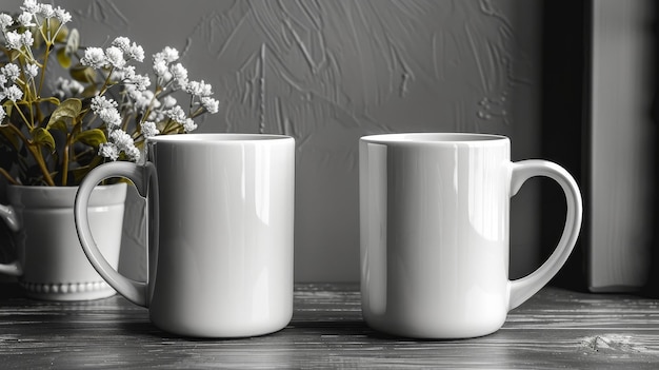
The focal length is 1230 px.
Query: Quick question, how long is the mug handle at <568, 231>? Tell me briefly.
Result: 7.6 cm, roughly.
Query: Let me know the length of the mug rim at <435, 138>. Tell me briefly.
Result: It measures roughly 8.7 cm.
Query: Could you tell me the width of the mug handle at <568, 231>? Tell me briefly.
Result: Somewhere near 4.3 cm.
